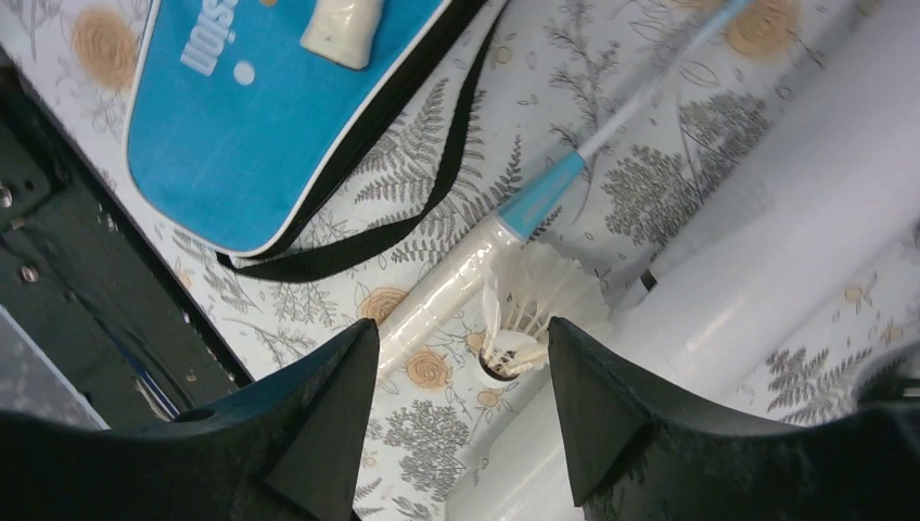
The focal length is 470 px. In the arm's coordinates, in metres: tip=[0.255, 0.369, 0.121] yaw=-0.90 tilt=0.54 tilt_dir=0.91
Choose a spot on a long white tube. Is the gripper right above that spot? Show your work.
Long white tube: pixel (781, 250)
Going straight down, the gripper lands at: (490, 238)
Error right in the picture ≈ 0.120 m
Error up in the picture ≈ 0.011 m (as if seen from straight overhead; perspective puts the point's pixel below the landing spot)
Picture right, in the arm's axes = (cos(yaw), sin(yaw)) = (cos(-0.90), sin(-0.90)) = (0.622, -0.783)
Picture up, in the arm's axes = (-sin(yaw), cos(yaw)) = (0.783, 0.622)
Move = error right * picture right + error up * picture up = 0.120 * (0.622, -0.783) + 0.011 * (0.783, 0.622) = (0.083, -0.087) m
New position = tip + move = (0.255, 0.369) + (0.083, -0.087) = (0.338, 0.282) m
Distance to move = sqrt(0.083^2 + (-0.087)^2) = 0.120 m
Lined up (within 0.02 m)? 0.120 >= 0.02, so no
